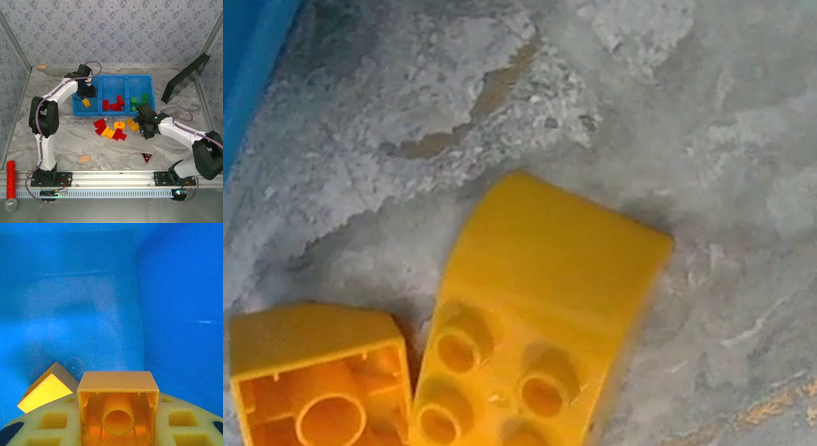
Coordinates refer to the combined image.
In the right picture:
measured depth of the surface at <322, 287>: 0.16 meters
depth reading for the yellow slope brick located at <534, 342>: 0.12 meters
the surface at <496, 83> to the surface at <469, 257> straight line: 0.03 meters
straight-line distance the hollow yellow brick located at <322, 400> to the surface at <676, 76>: 0.09 meters
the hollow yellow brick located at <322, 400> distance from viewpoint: 0.15 meters
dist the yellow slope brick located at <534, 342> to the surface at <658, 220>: 0.03 meters
